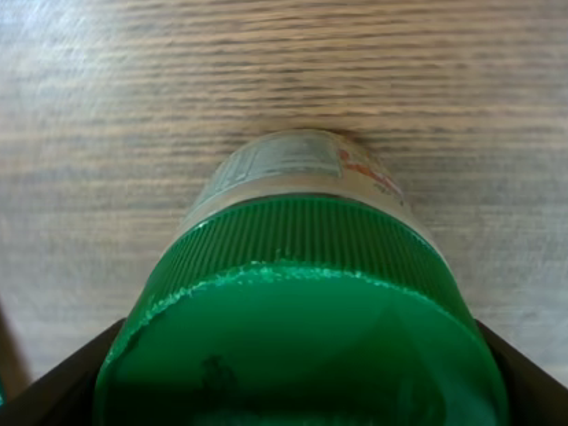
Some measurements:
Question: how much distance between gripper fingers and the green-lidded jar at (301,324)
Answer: around 4 centimetres

